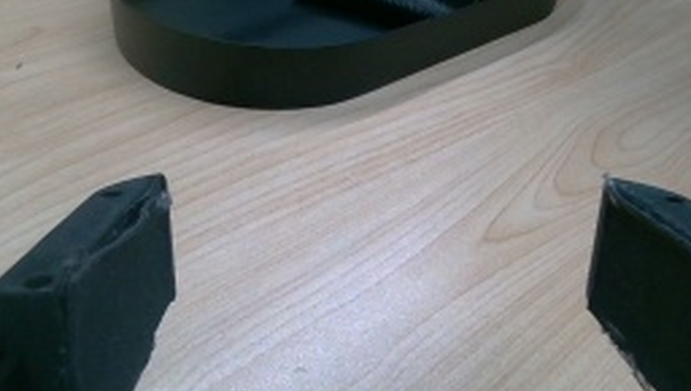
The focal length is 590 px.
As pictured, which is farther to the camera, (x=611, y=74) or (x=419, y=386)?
(x=611, y=74)

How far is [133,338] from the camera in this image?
0.08m

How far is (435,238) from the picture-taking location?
20.7 cm

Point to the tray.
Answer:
[163, 17]

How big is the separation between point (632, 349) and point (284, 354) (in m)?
0.10

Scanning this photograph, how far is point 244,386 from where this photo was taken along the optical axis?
0.16m

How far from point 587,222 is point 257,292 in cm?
12.7

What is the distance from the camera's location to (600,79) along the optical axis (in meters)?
0.31

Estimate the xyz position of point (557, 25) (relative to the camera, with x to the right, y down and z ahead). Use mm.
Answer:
(126, -102, 350)

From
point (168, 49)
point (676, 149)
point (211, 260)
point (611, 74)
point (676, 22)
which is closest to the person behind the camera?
point (211, 260)

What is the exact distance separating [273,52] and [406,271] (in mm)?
103

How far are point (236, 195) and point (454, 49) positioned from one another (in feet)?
0.50

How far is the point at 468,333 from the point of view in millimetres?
180

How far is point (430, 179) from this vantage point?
231 millimetres

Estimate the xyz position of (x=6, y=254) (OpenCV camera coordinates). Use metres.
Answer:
(-0.106, 0.019, 0.179)

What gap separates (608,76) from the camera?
0.31 m

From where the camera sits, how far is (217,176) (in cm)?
21.7

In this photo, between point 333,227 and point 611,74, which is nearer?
point 333,227
